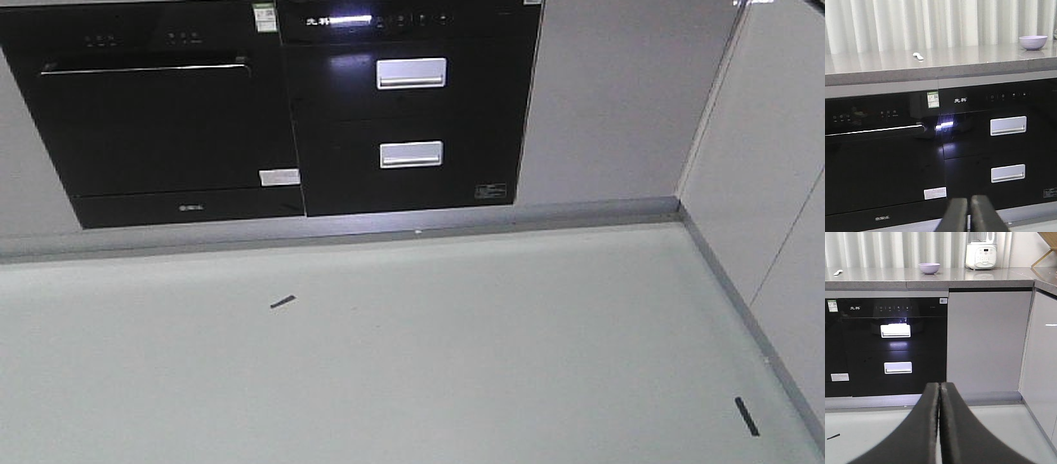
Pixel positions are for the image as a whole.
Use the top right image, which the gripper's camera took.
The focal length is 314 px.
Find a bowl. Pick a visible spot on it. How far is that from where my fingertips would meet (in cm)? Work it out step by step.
Where the fingertips would meet: at (967, 216), depth ≈ 12.0 cm
Bowl: at (1033, 43), depth ≈ 144.6 cm
Ahead = object depth - fingertip depth = 144.6 - 12.0 = 132.6 cm
Right of the fingertips ≈ 30.8 cm
Down from the fingertips ≈ -46.5 cm
Distance = √(ahead² + right² + down²) = √(132.6² + 30.8² + (-46.5)²) = 143.9 cm
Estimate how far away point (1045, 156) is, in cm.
145.1
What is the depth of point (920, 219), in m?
1.445
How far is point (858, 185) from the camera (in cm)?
130.9
